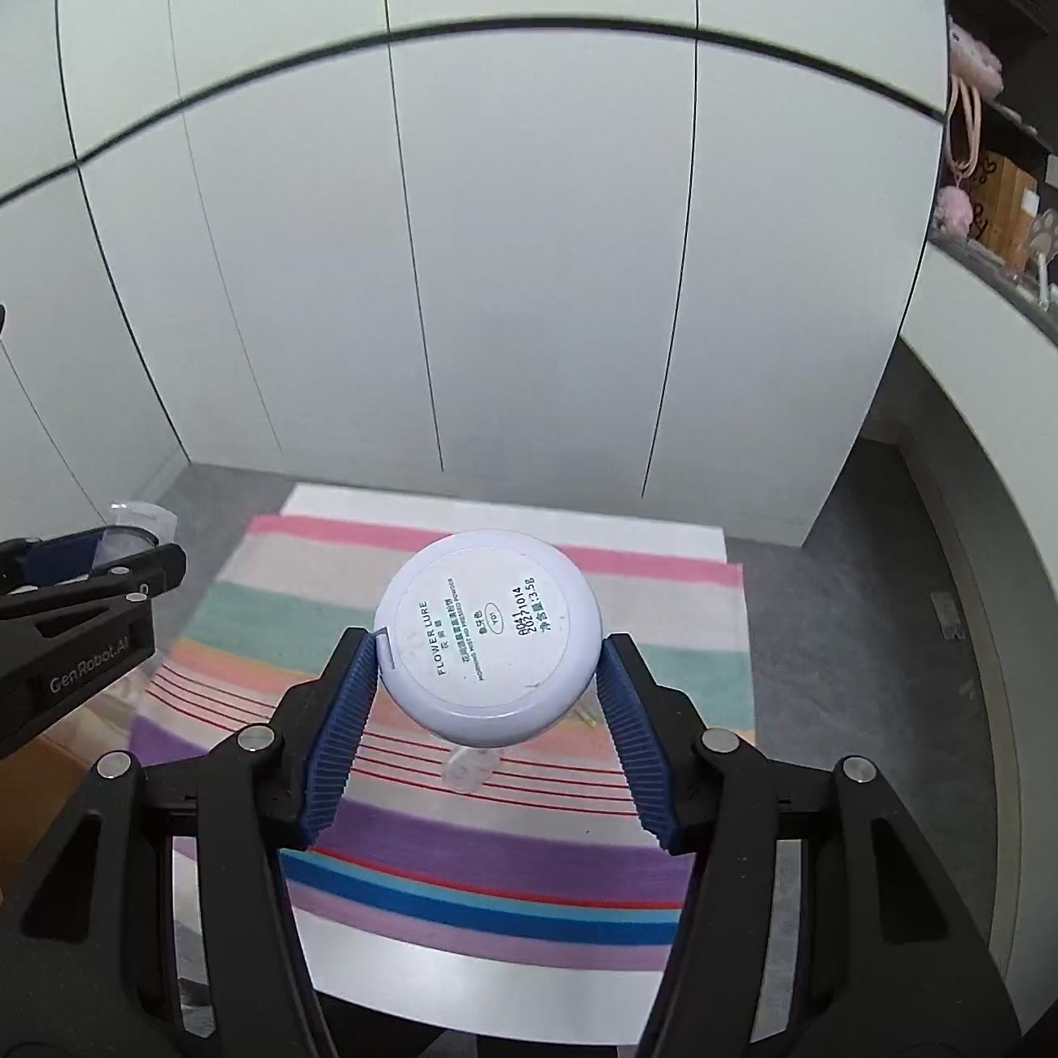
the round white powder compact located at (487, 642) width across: 5 cm
